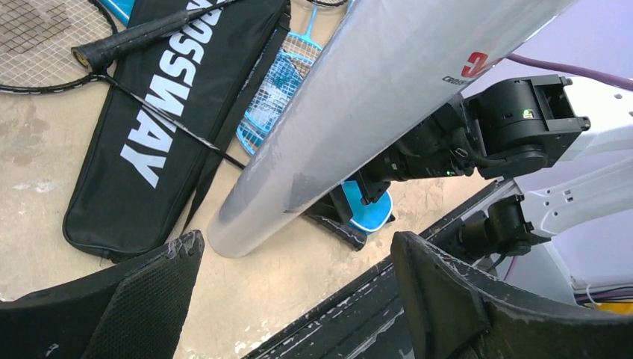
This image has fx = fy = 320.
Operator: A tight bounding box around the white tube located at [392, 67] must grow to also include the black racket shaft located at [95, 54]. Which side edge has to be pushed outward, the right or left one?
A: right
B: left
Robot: B
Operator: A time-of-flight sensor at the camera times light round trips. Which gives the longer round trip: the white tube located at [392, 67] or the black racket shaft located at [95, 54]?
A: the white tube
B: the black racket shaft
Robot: B
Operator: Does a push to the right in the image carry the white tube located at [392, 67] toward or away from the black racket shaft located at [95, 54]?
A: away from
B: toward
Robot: A
